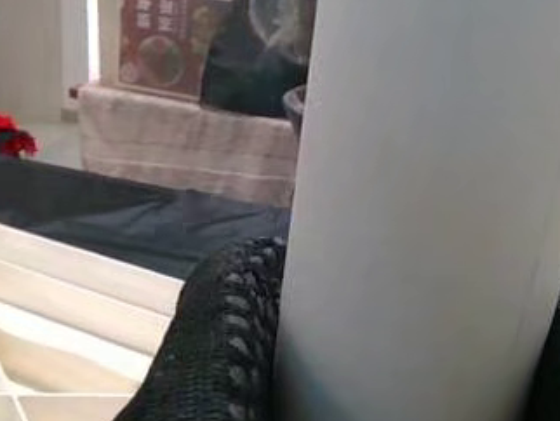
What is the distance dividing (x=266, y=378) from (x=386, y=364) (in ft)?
0.044

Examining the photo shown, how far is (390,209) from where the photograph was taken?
63mm

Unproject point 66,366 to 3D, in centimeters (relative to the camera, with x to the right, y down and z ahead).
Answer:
(-14.4, 10.6, 48.1)

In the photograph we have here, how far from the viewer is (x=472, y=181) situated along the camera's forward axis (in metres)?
0.061

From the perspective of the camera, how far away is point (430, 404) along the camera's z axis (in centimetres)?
6.7

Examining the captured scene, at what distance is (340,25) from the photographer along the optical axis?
65mm

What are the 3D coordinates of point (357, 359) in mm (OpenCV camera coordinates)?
(8, 14, 67)

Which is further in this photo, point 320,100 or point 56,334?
point 56,334

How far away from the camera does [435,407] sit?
0.221 feet

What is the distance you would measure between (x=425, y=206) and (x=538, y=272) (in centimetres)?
1.3

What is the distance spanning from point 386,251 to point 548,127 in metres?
0.018

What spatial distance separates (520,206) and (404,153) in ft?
0.038

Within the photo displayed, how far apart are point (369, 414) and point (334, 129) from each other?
0.092 ft

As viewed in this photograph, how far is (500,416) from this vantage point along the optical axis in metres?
0.070

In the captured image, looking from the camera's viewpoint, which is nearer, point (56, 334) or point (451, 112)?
point (451, 112)

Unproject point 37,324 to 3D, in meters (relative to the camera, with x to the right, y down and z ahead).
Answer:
(-0.187, 0.089, 0.553)

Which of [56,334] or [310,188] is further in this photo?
[56,334]

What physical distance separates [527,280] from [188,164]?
132.1 centimetres

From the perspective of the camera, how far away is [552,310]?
0.070m

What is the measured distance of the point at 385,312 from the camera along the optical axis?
65 mm

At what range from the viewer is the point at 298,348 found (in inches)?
2.83
